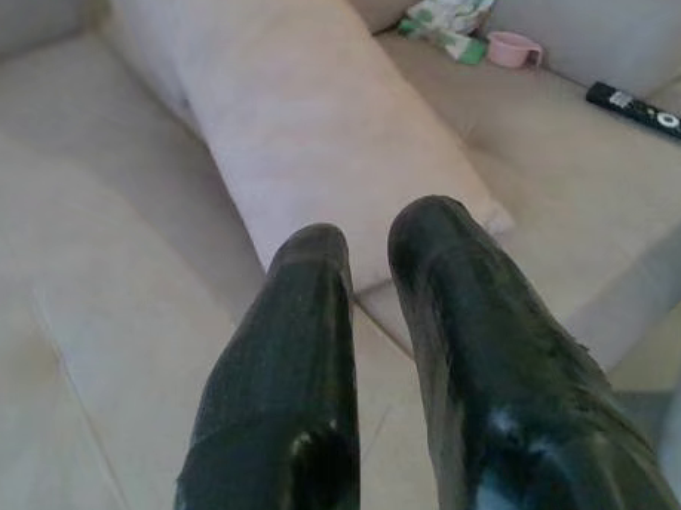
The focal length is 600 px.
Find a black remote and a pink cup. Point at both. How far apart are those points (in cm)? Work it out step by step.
Black remote: pixel (644, 111), depth ≈ 89.9 cm
Pink cup: pixel (515, 46), depth ≈ 100.4 cm
Difference in the image plane ≈ 20.1 cm
Depth difference = 100.4 − 89.9 = 10.5 cm
Distance = √(difference in the image plane² + depth difference²) = √(20.1² + 10.5²) = 22.7 cm
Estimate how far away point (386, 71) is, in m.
0.758
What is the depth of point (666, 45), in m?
0.894
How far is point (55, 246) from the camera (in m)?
0.714
